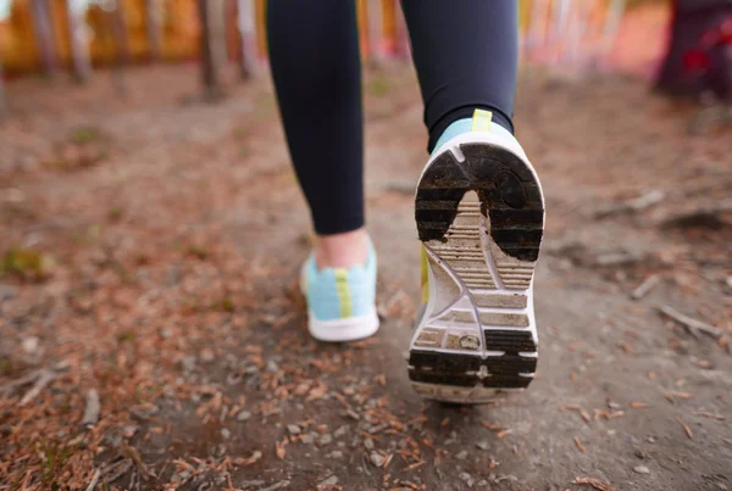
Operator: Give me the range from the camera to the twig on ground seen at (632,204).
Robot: 40.2 in
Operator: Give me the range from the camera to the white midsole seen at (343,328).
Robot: 26.9 in
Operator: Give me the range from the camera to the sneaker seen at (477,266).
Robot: 19.4 in
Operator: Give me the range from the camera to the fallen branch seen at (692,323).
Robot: 27.4 in
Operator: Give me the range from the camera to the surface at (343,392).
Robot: 24.7 in
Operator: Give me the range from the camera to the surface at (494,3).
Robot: 19.5 in
